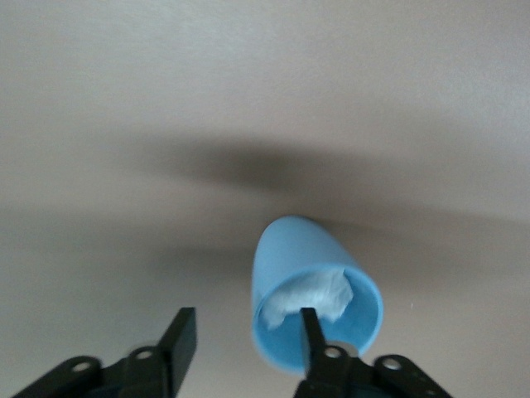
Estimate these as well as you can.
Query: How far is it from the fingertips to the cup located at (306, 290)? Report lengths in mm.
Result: I estimate 74 mm.
